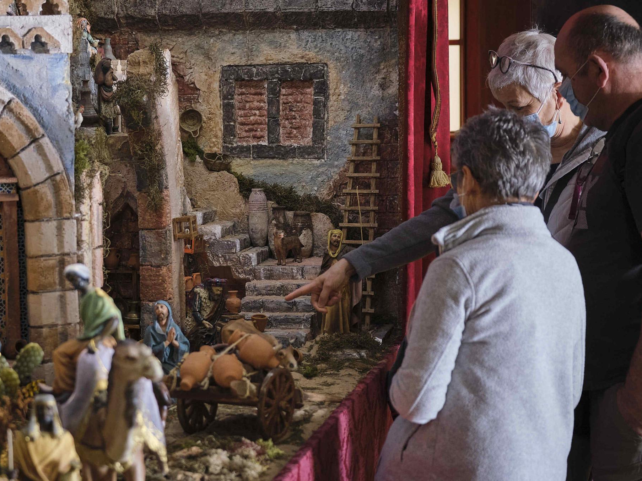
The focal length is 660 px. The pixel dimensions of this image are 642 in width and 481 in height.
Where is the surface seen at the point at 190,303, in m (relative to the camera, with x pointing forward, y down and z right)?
(4.68, 0.45, -0.93)

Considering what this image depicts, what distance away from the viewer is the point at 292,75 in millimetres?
6651

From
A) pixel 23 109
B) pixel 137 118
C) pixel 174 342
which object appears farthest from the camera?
pixel 137 118

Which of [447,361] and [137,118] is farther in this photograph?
[137,118]

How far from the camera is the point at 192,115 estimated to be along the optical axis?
6967 mm

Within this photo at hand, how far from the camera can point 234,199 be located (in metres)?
6.95

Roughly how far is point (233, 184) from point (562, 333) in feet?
18.1

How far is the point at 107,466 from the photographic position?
5.59ft

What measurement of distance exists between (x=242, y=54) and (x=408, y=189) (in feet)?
12.3

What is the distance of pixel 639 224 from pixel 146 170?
193 inches

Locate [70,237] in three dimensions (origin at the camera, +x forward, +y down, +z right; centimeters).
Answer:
(396, -2, -151)

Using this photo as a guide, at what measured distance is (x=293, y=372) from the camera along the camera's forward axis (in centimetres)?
399

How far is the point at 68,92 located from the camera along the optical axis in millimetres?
3873

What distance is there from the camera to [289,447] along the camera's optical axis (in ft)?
8.13

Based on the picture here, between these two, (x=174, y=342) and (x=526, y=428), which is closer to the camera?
(x=526, y=428)

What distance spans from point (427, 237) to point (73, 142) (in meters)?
2.47

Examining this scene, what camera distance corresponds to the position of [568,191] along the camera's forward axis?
2365 millimetres

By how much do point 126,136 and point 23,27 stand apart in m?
2.82

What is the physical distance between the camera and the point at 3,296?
3965mm

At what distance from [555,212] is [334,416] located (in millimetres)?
1172

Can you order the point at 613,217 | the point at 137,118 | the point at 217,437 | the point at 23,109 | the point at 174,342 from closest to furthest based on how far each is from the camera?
the point at 613,217 < the point at 217,437 < the point at 174,342 < the point at 23,109 < the point at 137,118

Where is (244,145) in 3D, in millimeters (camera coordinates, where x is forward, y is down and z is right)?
(6891, -998, -801)

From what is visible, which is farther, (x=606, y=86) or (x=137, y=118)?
(x=137, y=118)
